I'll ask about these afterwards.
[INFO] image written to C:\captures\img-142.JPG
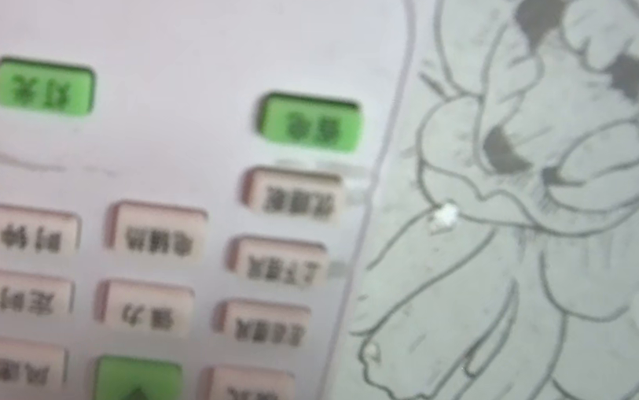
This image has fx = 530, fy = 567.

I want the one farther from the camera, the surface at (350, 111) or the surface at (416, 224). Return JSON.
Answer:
{"value": "surface at (416, 224)"}
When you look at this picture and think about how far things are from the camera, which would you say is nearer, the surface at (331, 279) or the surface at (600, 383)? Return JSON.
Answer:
{"value": "surface at (331, 279)"}
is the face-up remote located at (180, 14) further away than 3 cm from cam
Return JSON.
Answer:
{"value": true}
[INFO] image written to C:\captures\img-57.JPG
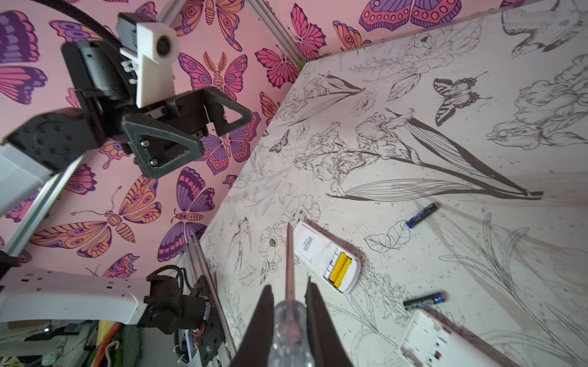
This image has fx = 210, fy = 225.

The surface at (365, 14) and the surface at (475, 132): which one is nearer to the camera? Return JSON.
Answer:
{"value": "surface at (475, 132)"}
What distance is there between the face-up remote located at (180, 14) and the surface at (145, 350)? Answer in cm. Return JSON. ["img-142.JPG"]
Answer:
{"value_cm": 4.0}
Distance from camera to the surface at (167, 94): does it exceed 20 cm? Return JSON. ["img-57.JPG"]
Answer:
{"value": true}
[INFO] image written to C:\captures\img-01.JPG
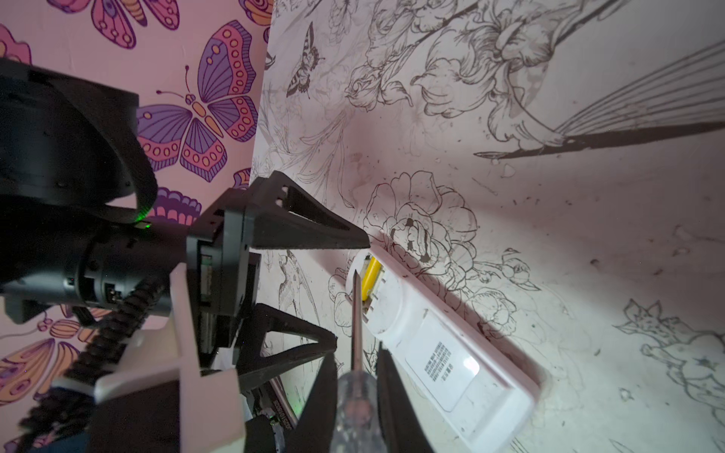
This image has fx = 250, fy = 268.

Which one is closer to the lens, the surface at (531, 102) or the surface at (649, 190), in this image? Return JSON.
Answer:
{"value": "surface at (649, 190)"}
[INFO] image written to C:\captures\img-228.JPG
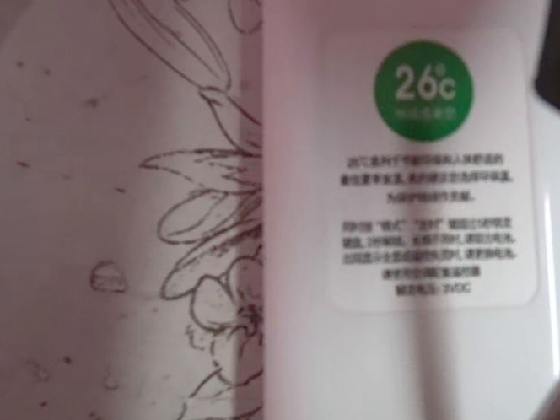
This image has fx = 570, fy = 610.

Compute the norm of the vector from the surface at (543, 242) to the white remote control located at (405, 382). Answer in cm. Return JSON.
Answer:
{"value_cm": 2.9}
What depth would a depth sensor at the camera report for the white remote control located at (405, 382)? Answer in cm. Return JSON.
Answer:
{"value_cm": 8.2}
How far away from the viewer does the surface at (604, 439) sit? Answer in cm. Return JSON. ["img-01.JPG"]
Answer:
{"value_cm": 11.9}
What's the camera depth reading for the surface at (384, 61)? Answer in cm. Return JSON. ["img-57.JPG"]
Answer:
{"value_cm": 47.1}
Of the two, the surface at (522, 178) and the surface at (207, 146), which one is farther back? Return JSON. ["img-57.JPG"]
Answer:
{"value": "surface at (207, 146)"}
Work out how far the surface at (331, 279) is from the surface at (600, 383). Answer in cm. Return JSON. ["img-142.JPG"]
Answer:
{"value_cm": 6.6}
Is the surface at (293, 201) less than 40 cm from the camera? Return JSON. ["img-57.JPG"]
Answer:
{"value": false}
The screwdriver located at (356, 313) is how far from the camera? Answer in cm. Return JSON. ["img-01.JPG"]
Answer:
{"value_cm": 12.6}
